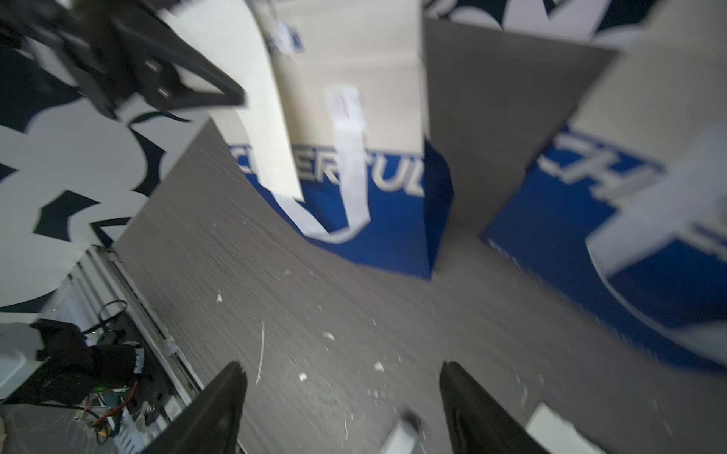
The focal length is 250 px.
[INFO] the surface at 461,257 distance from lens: 327 millimeters
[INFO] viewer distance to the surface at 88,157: 510 millimeters
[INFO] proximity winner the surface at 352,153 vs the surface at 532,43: The surface at 352,153
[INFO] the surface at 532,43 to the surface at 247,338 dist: 608 millimeters
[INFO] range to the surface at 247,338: 388 millimeters
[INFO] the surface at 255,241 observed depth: 441 millimeters
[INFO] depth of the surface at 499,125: 367 millimeters
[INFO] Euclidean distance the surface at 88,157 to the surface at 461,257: 713 millimeters
